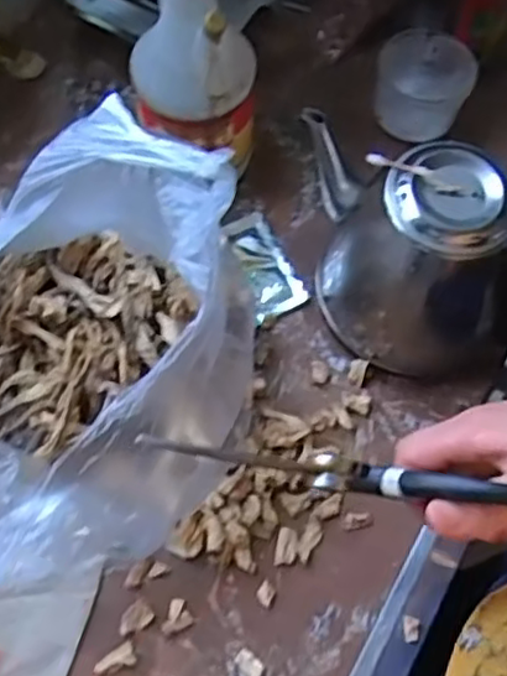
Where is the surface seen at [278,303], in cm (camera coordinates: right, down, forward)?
(2.0, -2.8, 58.8)

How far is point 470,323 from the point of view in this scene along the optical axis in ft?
1.793

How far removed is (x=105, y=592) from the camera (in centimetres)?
50.6

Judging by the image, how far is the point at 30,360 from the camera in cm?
54.0

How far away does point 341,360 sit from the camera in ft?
1.873

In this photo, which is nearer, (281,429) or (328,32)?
(281,429)

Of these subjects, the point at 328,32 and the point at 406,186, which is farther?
the point at 328,32

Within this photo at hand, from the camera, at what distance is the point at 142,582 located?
50.5cm

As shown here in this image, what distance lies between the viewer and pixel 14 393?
0.527 meters

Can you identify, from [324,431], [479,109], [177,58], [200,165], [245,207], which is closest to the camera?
[200,165]

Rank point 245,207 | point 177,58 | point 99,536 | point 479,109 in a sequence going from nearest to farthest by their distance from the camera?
1. point 99,536
2. point 177,58
3. point 245,207
4. point 479,109

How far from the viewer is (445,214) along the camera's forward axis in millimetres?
457

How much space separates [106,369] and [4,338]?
0.074m

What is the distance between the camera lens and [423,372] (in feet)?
1.837

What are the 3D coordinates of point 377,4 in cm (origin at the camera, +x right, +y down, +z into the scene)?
(11.1, -29.8, 65.2)

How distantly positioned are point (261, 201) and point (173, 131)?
117mm

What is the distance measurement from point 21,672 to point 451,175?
39.8cm

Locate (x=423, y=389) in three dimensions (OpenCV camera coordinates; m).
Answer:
(0.124, 0.036, 0.561)

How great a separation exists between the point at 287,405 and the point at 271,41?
1.179ft

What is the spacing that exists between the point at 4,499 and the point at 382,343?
0.905ft

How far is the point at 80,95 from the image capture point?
66.4 centimetres

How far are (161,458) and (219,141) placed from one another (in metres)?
0.236

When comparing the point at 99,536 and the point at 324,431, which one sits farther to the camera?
the point at 324,431
